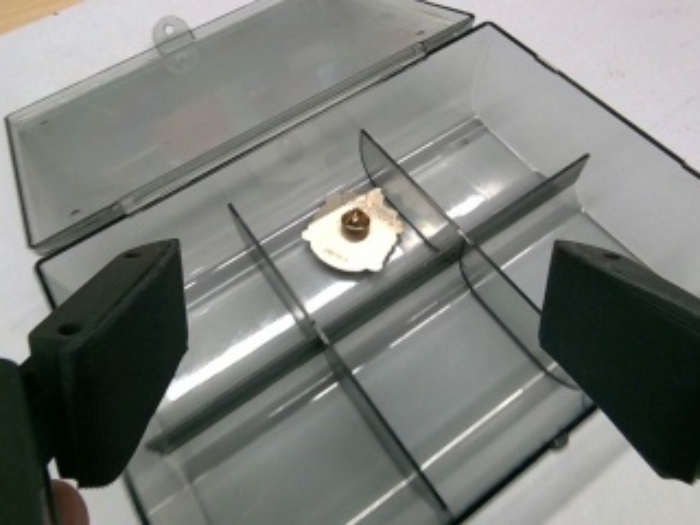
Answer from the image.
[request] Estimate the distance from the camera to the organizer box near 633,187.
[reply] Around 16.7 centimeters.
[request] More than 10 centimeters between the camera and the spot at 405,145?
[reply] Yes.
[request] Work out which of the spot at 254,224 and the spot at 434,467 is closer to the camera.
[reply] The spot at 434,467.
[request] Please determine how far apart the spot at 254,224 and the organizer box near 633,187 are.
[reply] Around 13.9 centimeters.
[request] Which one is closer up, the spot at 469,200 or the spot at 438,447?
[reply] The spot at 438,447.
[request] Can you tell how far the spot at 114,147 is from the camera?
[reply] Around 21.2 centimeters.
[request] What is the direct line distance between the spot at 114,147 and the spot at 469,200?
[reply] Around 16.0 centimeters.
